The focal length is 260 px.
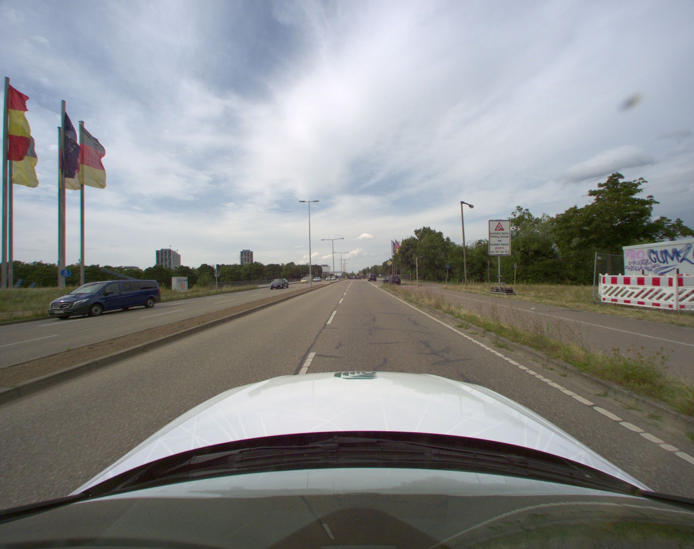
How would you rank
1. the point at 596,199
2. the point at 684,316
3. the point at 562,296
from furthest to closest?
the point at 596,199 → the point at 562,296 → the point at 684,316

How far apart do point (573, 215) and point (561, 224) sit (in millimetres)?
2100

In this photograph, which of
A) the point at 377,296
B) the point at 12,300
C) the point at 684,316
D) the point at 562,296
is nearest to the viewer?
the point at 684,316

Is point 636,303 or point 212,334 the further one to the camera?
point 636,303

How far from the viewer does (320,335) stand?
21.9 ft

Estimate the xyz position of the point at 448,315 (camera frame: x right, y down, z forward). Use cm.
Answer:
(328, 143, 885)

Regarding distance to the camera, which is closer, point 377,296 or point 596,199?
point 377,296

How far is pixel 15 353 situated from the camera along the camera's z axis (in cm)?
602

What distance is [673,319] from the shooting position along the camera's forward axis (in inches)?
256

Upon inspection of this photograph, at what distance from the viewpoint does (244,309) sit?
1126 cm

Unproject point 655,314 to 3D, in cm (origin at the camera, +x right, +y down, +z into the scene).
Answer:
(840, 114, 719)

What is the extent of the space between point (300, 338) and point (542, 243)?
37.8 meters

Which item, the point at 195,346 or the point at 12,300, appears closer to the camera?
the point at 195,346

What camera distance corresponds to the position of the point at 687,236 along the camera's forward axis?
22836mm

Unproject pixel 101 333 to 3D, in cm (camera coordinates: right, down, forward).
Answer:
(-790, 187, 820)

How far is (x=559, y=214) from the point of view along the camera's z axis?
27633 mm

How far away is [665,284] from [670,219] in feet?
84.8

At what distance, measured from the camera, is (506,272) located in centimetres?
3270

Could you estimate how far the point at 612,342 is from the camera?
5.07m

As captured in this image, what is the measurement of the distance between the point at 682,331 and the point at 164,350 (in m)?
11.1

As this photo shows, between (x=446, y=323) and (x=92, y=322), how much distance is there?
14.3 metres

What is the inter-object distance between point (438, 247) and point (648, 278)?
3506 centimetres

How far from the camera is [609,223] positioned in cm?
2219
